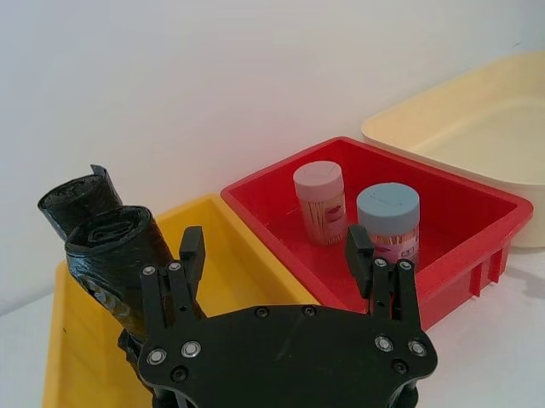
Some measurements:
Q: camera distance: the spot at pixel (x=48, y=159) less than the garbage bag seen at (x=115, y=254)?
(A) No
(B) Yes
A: A
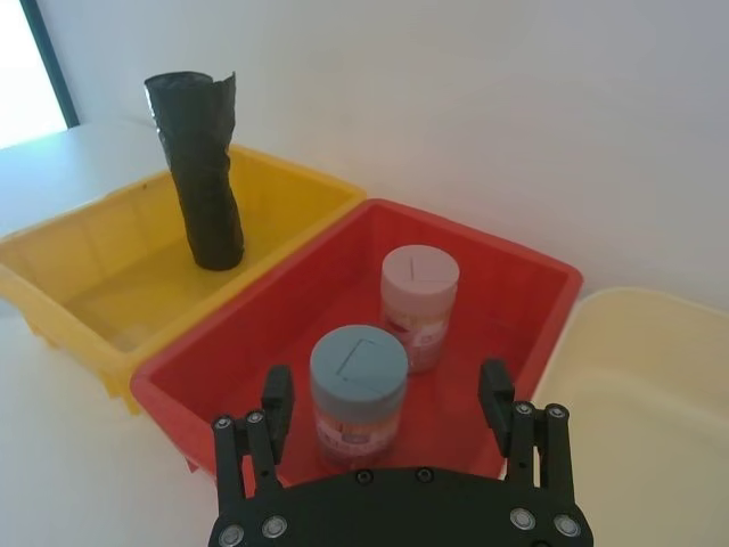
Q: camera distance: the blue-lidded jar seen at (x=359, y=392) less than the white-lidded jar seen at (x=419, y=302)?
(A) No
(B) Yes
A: B
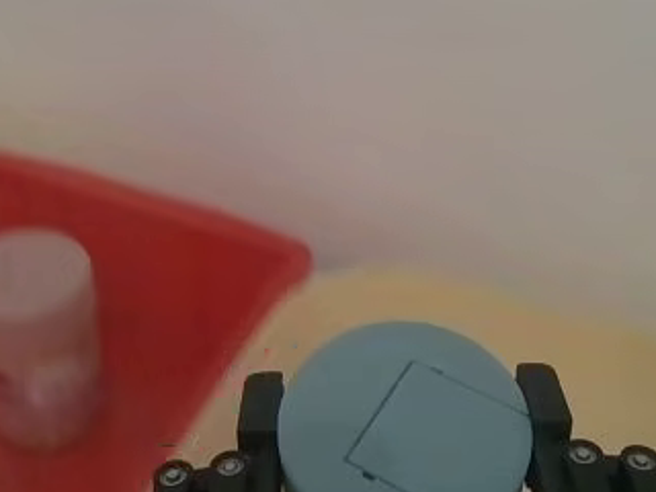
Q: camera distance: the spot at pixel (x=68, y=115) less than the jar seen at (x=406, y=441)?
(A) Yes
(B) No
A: B
